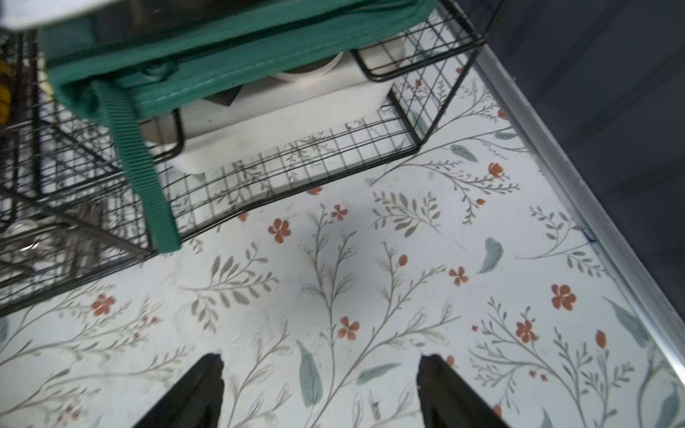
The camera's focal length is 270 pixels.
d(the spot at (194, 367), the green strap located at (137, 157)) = 8.2 centimeters.
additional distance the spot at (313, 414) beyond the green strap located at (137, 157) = 6.0 centimeters.
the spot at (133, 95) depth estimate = 11.2 centimeters.
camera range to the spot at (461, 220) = 22.0 centimeters.
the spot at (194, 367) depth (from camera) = 8.2 centimeters.
